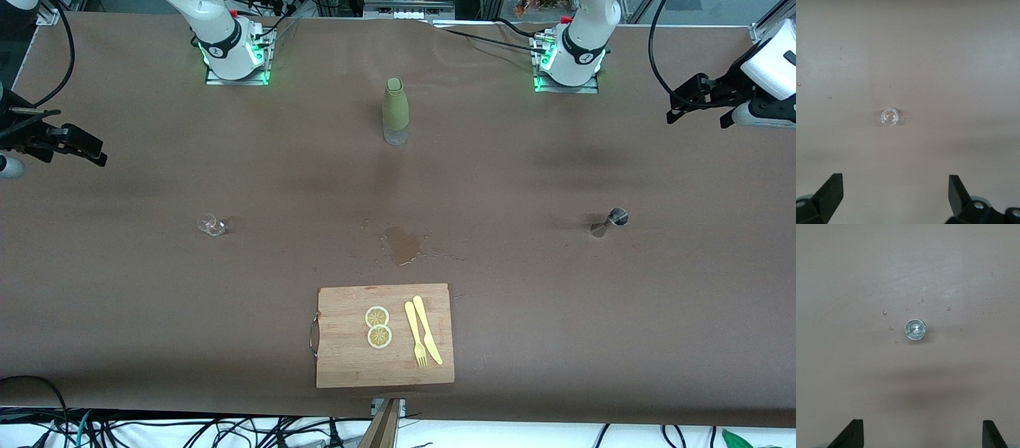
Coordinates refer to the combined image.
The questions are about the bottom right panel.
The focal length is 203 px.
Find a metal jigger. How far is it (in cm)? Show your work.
Location: (915, 328)
Endpoints: (904, 329), (926, 329)
Apparent span = 926 - 904 = 22 px
Real span ≈ 6.1 cm
Distance = focal length · real span / apparent span = 203 · 6.1 / 22 = 56.3 cm
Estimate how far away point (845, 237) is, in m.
0.54
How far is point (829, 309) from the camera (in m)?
0.57
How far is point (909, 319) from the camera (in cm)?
58.0
